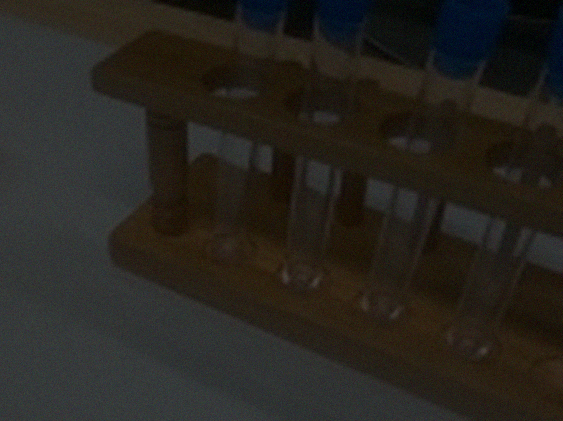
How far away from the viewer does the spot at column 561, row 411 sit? 254 mm
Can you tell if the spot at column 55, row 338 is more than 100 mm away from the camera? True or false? true
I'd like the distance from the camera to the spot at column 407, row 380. 272 mm
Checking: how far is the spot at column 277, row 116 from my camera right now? 247 mm
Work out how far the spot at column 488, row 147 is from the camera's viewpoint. 237 mm
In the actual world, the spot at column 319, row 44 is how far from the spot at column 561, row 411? 129 mm
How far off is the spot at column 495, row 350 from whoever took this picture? 272 mm
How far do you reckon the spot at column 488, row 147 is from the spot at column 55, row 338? 158 mm
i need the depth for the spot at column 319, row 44 242 mm
